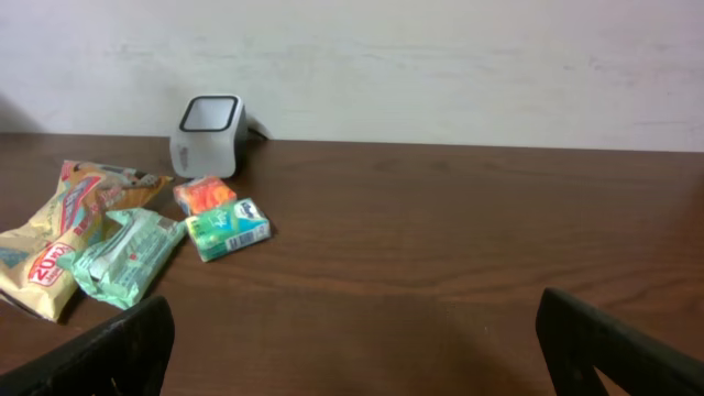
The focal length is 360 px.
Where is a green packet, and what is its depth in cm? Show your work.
Position in the image: (113, 268)
Endpoints: (89, 294), (146, 210)
Size in the image = sqrt((146 - 89)^2 + (294 - 210)^2) = 102 px
Actual size ≈ 9.3 cm
Depth = focal length * actual size / size in the image = 360 * 9.3 / 102 = 32.8 cm
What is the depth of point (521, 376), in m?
0.249
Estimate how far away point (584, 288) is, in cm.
31.8
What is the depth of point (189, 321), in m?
0.294
